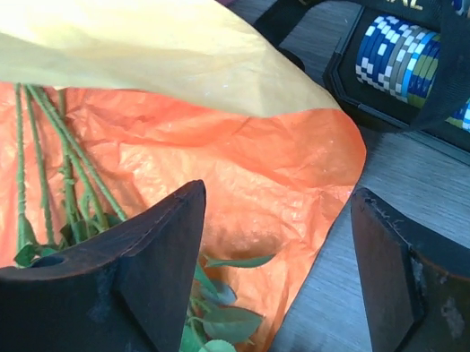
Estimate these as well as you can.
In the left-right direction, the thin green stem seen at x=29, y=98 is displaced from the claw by 25.2 cm to the left.
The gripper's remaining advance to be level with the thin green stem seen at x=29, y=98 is 20.0 cm.
